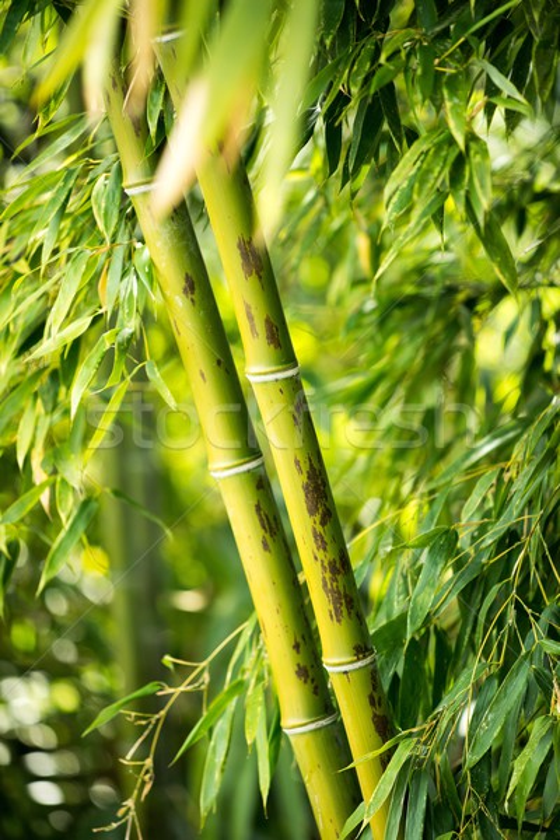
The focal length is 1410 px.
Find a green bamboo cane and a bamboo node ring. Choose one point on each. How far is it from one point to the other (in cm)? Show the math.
Green bamboo cane: at (297, 458), depth ≈ 108.3 cm
Bamboo node ring: at (312, 725), depth ≈ 111.6 cm
Gap across the image ≈ 21.2 cm
Depth gap = 111.6 − 108.3 = 3.3 cm
Distance = √(gap across the image² + depth gap²) = √(21.2² + 3.3²) = 21.5 cm
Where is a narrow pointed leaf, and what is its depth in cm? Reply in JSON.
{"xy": [67, 541], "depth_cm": 128.5}
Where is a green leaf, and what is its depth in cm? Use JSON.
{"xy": [216, 762], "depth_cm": 121.6}
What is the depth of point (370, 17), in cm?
107.8
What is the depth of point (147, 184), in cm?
108.1
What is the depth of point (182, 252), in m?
1.090
